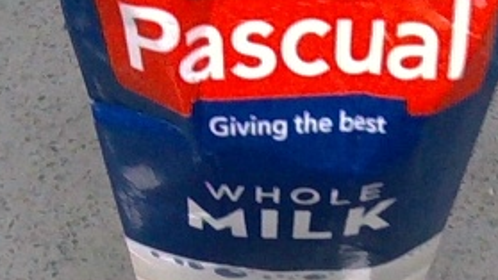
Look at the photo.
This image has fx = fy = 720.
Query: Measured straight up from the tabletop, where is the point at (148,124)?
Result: 5.8 in.
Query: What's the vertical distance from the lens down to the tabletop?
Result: 9.1 in.
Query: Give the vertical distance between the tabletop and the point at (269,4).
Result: 6.6 in.
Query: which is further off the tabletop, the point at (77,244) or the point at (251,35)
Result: The point at (251,35).
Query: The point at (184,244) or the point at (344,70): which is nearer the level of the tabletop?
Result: The point at (184,244).
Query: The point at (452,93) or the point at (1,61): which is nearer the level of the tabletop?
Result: The point at (1,61).
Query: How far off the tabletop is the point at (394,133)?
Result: 5.9 in.
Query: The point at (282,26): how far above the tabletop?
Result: 6.5 in.
